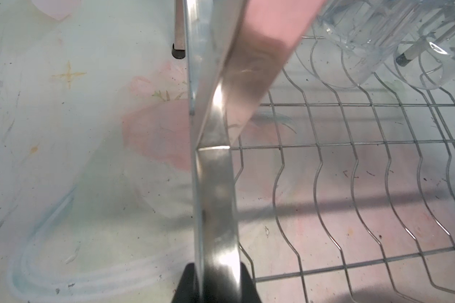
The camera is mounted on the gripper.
Q1. Q: lateral offset of the dish rack at x=387, y=221 from the end effector's fingertips. Give it in cm.
A1. right by 17.4 cm

Q2. How far should I advance the hand so its fingertips are level with the dish rack at x=387, y=221 in cm?
A2. around 11.5 cm

